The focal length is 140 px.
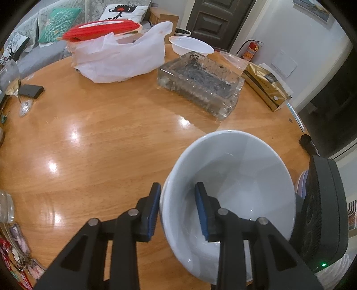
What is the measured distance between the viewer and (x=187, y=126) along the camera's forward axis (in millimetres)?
217

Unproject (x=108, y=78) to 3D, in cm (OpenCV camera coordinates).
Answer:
(-11.9, -12.4, 18.8)

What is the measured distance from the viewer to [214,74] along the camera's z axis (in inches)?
11.38

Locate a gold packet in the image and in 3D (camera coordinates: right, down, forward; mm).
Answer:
[265,87], at (252, -183, 300)

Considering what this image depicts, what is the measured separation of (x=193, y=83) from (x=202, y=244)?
0.226m

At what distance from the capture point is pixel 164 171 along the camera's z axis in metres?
0.175

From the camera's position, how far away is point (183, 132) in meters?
0.209

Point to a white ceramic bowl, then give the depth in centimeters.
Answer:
(236,178), 15.1 centimeters

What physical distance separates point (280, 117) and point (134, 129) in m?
0.408

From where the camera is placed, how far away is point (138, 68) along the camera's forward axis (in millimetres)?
196

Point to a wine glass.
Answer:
(11,84)

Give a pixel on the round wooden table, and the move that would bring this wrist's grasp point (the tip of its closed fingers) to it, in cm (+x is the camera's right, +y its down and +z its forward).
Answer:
(100, 138), offset (-11.0, -5.3, 4.2)

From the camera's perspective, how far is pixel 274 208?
0.356 ft

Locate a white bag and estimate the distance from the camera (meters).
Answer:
(118, 60), 0.171 meters

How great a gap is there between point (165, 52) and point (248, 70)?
0.830 ft

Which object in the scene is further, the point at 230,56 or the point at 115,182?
the point at 230,56

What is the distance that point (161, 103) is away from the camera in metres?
0.225

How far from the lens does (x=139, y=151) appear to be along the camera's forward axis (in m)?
0.179

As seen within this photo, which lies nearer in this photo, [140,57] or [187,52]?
[140,57]

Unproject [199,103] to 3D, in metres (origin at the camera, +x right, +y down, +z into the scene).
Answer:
(0.038, -0.083, 0.230)

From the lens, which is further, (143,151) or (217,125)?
(217,125)

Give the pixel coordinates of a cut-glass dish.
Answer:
[200,87]

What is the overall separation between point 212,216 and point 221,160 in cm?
7.7
